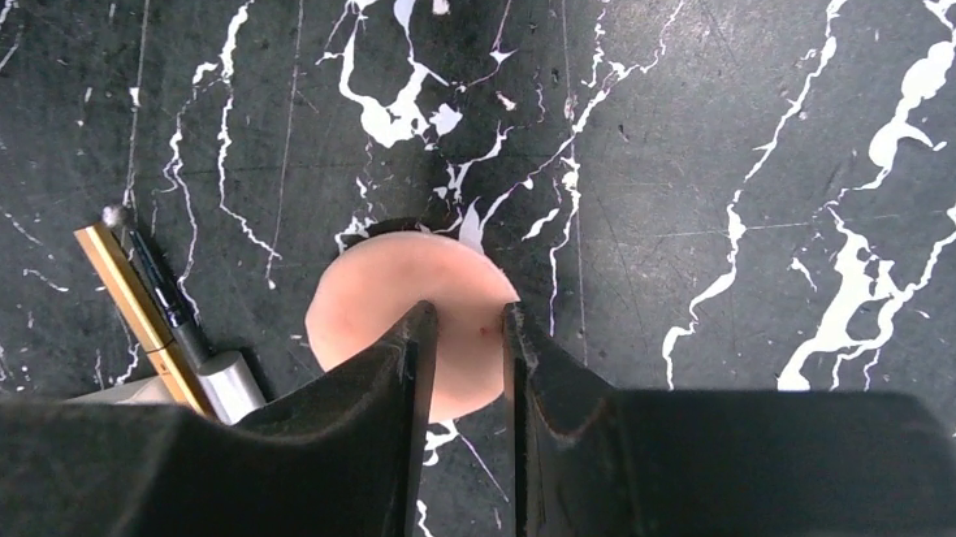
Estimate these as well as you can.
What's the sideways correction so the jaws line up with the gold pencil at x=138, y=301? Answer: Left: 3.7 inches
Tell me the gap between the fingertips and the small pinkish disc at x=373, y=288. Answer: 1.0 inches
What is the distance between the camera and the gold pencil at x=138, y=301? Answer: 6.3 inches
